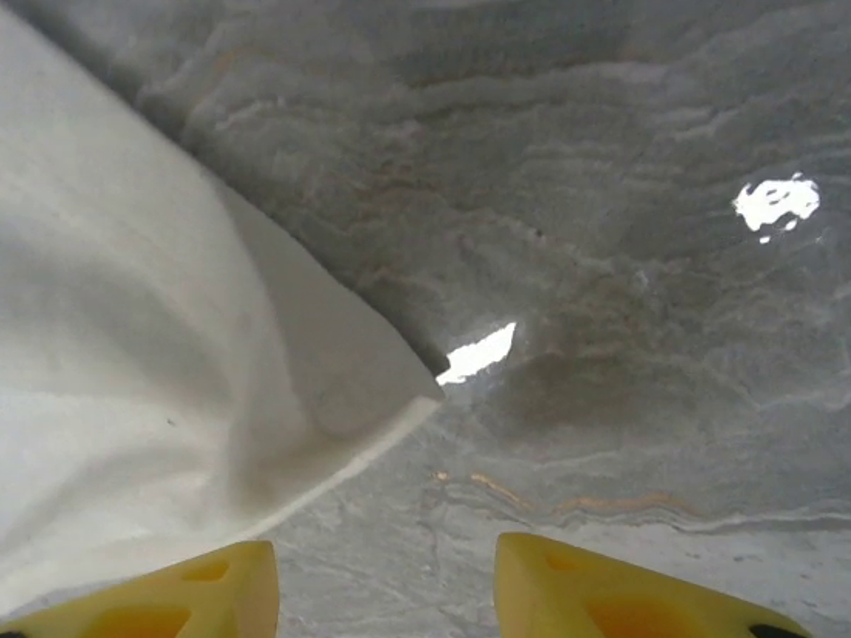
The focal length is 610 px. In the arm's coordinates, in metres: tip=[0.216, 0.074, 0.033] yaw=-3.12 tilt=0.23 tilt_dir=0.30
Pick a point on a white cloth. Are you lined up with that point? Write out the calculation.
White cloth: at (127, 376)
Going straight down, the gripper lands at: (411, 463)
Gap right in the picture ≈ -0.053 m
Gap up in the picture ≈ 0.017 m
Picture right, in the arm's axes = (cos(yaw), sin(yaw)) = (cos(-3.12), sin(-3.12)) = (-1.000, -0.022)
Picture up, in the arm's axes = (-sin(yaw), cos(yaw)) = (0.022, -1.000)
Move = gap right · picture right + gap up · picture up = -0.053 · (-1.000, -0.022) + 0.017 · (0.022, -1.000) = (0.053, -0.016) m
New position = tip + move = (0.216, 0.074) + (0.053, -0.016) = (0.269, 0.058) m
Distance to move = √(0.053² + (-0.016)²) = 0.055 m
Lined up (within 0.02 m)? 0.055 ≥ 0.02, so no
